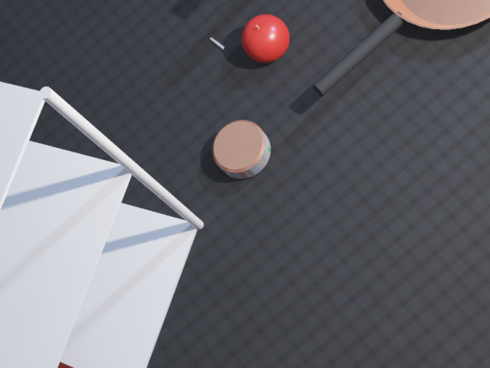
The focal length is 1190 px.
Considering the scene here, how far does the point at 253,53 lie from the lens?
1811mm

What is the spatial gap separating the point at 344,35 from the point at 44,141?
0.52m

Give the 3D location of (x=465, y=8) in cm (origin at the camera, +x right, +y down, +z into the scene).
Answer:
(32.9, -26.1, 177.5)

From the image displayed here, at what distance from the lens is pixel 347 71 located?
1740mm

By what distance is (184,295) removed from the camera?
1.77 metres

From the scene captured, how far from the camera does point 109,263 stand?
71.62 inches

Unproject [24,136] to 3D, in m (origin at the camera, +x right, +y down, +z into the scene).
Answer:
(-0.249, -0.053, 1.337)

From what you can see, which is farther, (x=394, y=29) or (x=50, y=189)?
(x=394, y=29)

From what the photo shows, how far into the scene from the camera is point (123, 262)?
1.81 m

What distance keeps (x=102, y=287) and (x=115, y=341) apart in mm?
88

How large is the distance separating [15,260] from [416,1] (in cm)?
71.6

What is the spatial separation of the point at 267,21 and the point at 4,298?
0.58 metres

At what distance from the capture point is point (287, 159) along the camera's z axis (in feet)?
5.87

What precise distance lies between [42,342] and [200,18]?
25.30 inches

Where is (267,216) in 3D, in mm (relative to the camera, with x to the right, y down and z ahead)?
(34, 48, 1768)

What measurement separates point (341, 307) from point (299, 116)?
1.008 ft

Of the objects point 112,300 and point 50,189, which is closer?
point 50,189

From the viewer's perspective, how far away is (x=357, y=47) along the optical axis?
5.735 ft

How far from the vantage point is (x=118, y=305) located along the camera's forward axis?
5.874 ft

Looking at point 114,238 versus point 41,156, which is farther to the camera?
point 114,238

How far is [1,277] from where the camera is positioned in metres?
1.58
